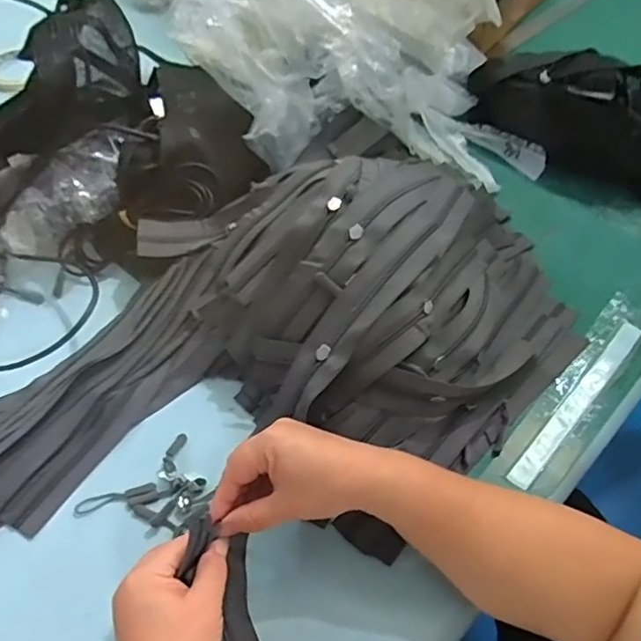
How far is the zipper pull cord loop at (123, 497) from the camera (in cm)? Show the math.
Edges: (72, 513), (159, 492)
Real size ≈ 7.4 cm
Size in the image = √((159 - 72)² + (513 - 492)²) = 89 px
Focal length ≈ 560 px
Depth = focal length · real size / size in the image = 560 · 7.4 / 89 = 46.6 cm
